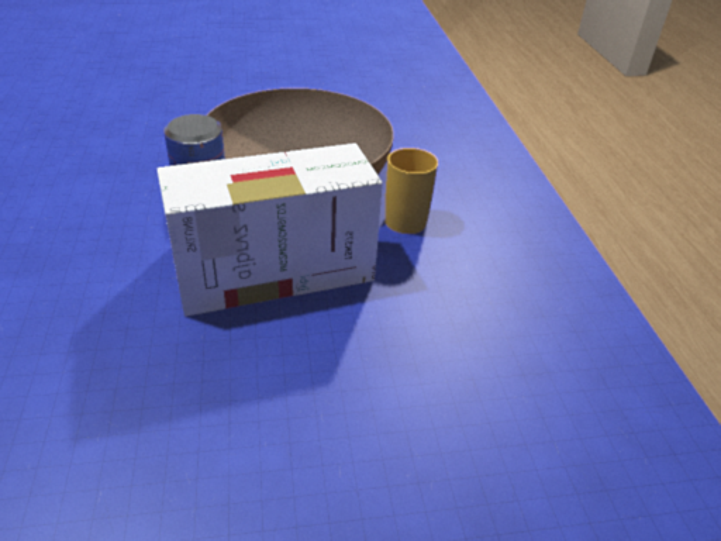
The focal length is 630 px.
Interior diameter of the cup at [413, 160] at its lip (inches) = 2.0 inches
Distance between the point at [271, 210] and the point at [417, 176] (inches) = 7.1 inches
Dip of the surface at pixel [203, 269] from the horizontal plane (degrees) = 90°
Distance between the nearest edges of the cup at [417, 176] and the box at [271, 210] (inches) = 1.8 inches
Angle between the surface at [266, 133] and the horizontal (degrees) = 38°
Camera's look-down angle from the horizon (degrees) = 40°
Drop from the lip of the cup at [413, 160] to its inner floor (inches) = 3.0 inches
